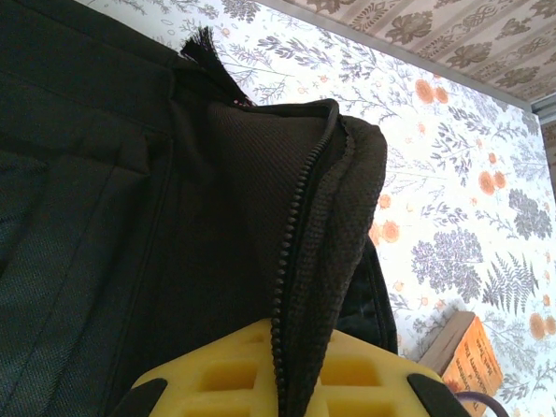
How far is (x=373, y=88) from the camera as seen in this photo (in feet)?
1.632

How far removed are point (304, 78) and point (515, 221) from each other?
17.22 inches

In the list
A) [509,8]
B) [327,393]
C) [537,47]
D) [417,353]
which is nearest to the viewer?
[327,393]

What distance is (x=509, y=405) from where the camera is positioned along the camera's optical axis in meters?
0.500

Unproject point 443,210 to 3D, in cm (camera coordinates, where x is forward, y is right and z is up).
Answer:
(51.6, 23.6, -0.3)

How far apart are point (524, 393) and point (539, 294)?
0.532ft

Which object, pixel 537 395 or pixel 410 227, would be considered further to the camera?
pixel 537 395

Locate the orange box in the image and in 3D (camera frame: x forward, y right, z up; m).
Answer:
(470, 351), at (0.441, 0.235, -0.174)

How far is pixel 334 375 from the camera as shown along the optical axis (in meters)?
0.073

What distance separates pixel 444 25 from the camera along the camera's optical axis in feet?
1.731

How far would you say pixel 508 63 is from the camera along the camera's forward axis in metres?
0.618

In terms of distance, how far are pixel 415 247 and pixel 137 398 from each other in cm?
45.9

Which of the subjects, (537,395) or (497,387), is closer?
(497,387)

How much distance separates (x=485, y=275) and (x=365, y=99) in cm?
31.2

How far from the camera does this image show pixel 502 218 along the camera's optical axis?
1.913ft

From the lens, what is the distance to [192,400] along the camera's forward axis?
2.41 inches

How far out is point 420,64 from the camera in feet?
1.897

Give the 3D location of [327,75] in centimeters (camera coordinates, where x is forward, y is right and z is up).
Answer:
(46.0, 6.3, 17.0)
